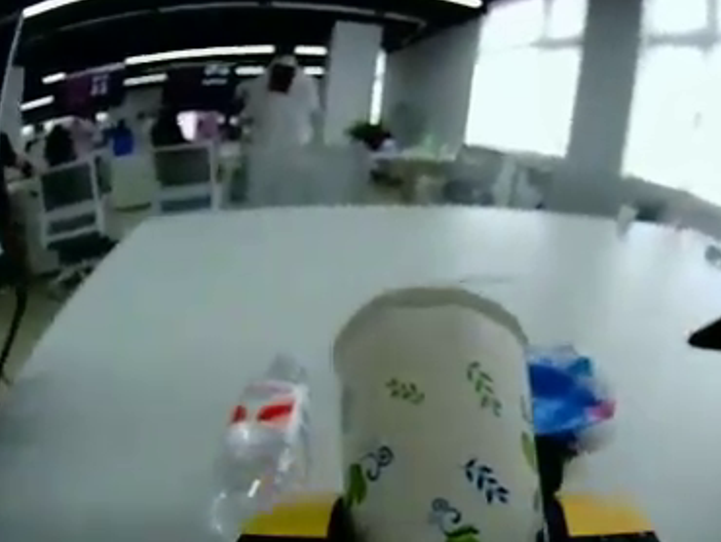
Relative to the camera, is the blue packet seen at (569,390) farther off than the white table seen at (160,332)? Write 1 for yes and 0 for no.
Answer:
0
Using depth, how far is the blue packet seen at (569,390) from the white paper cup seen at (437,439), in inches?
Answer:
11.6 inches
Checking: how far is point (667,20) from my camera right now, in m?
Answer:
1.907 metres
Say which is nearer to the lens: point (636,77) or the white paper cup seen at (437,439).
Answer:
the white paper cup seen at (437,439)
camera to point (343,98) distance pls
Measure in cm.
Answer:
538.2 centimetres
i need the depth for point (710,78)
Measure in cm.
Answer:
170.6 centimetres
